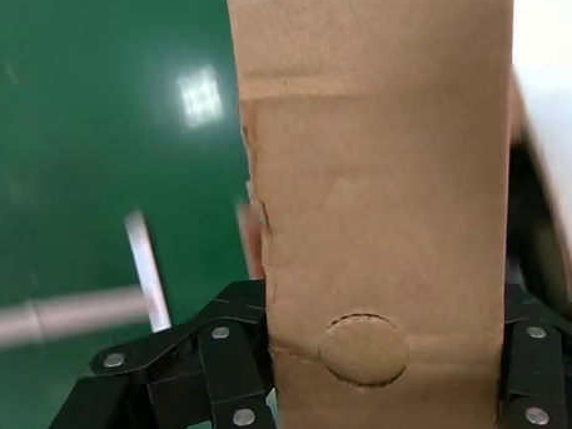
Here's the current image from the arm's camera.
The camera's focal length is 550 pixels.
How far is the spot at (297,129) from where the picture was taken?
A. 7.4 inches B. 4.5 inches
B

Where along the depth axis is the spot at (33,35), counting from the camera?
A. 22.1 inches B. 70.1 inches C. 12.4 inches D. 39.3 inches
A

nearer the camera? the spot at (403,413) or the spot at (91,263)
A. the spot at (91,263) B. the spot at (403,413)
B

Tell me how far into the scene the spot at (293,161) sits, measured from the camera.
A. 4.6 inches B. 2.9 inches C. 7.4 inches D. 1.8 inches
A

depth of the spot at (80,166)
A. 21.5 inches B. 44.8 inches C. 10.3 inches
A

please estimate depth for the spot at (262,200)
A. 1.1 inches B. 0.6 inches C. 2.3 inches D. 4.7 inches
D

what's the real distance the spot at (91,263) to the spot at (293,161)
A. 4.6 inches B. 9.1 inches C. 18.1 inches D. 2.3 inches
C

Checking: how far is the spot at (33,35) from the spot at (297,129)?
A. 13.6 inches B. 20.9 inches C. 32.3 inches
B

